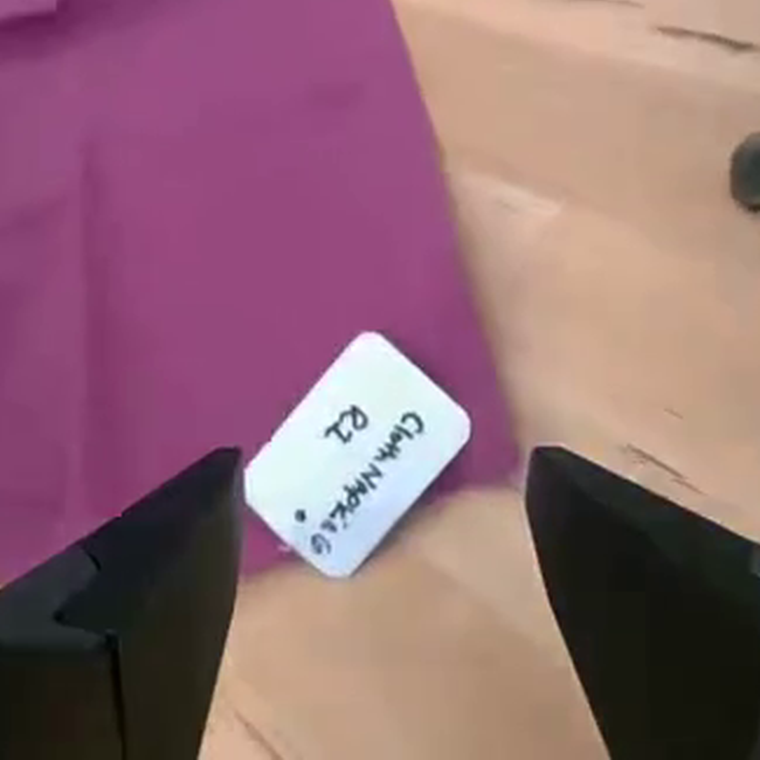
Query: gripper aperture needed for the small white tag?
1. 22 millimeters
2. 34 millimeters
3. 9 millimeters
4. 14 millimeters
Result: 2.
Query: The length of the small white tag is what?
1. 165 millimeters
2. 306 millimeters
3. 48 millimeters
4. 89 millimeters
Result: 3.
